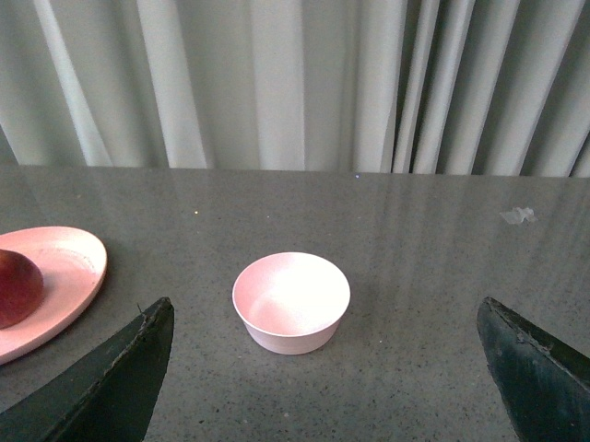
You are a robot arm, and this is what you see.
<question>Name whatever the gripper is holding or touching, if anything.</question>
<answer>Nothing</answer>
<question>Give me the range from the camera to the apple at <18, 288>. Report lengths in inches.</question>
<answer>Roughly 15.3 inches from the viewpoint.</answer>
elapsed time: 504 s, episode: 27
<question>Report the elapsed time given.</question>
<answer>504 s</answer>
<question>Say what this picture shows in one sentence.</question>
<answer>A pink bowl sits on a dark speckled surface between two black gripper fingers, with a dark red round fruit on a pink plate at the left and a pale curtain behind.</answer>
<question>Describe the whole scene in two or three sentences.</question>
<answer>A dark grey speckled tabletop holds a small pink bowl near the middle and a pink plate with a dark red, apple-like fruit, cut off by the left edge. Two dark, textured gripper fingers reach in from the lower corners, and a small pale mark or scrap lies on the surface at the right. Light grey pleated curtains hang across the background.</answer>
